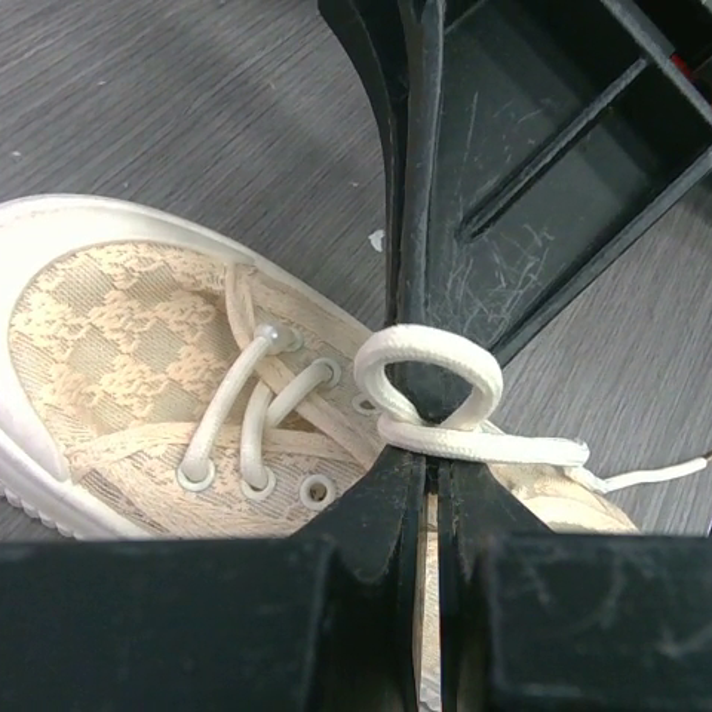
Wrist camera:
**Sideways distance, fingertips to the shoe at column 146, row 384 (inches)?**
left 2.9 in

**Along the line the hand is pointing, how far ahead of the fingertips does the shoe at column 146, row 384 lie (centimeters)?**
1.9 cm

